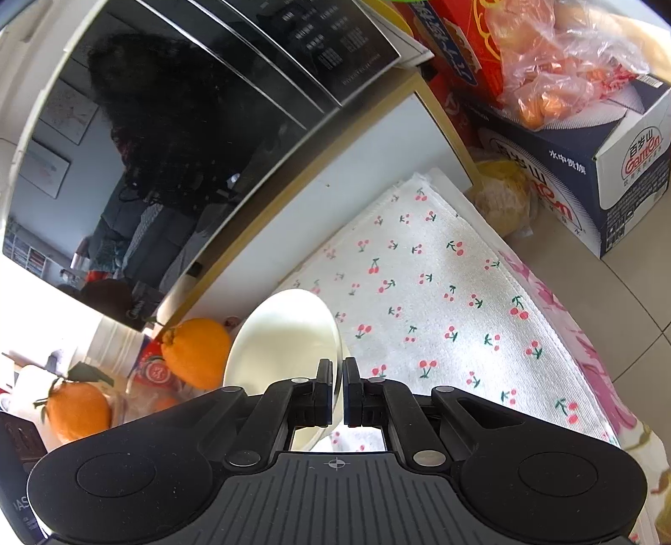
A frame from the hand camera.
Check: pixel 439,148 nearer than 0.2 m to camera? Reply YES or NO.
NO
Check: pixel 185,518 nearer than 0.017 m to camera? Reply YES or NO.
NO
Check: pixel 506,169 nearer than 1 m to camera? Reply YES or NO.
YES
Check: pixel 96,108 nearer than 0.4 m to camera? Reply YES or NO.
YES
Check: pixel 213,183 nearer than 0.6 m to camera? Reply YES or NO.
YES
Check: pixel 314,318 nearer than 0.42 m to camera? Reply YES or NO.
YES
